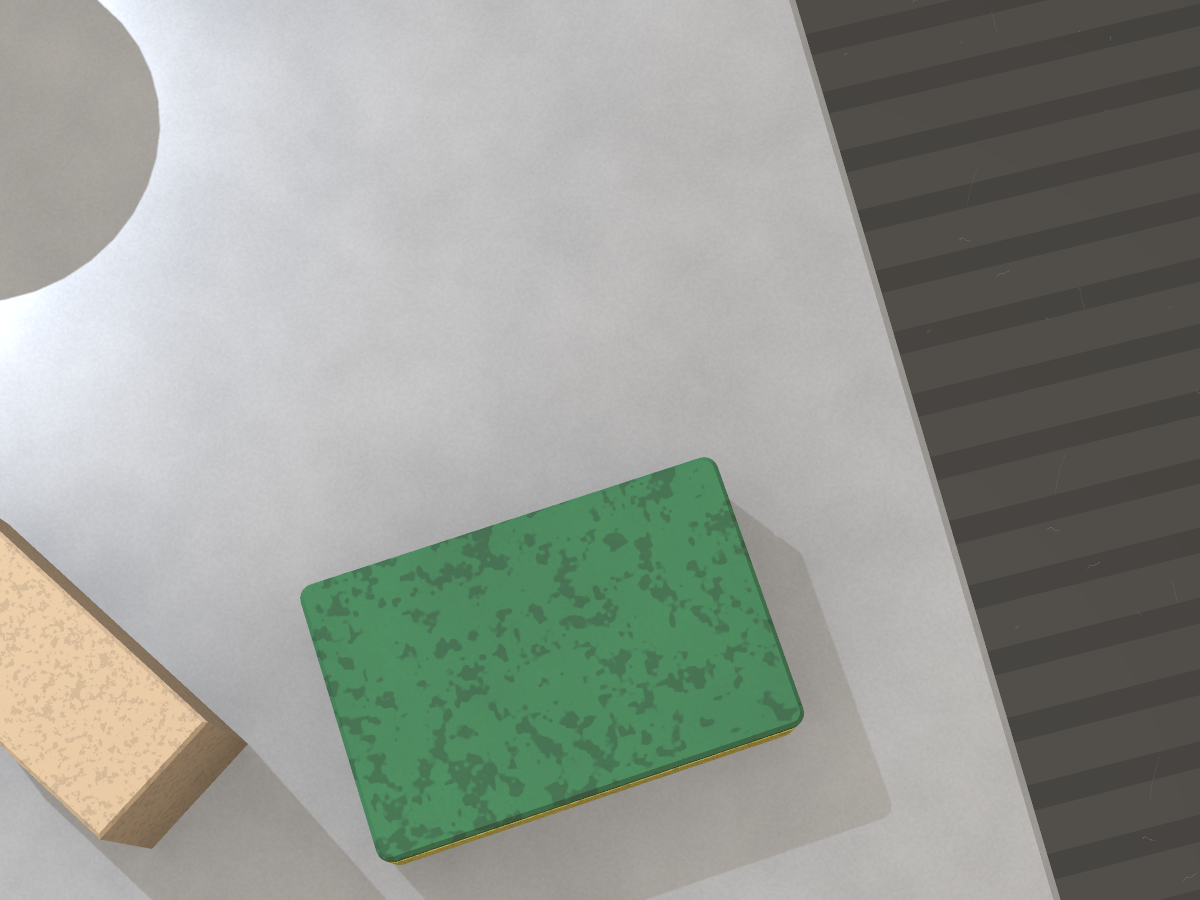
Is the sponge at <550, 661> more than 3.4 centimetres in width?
Yes.
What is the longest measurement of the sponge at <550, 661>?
My estimate is 10 centimetres.
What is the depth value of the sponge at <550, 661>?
Looks like 45 centimetres.
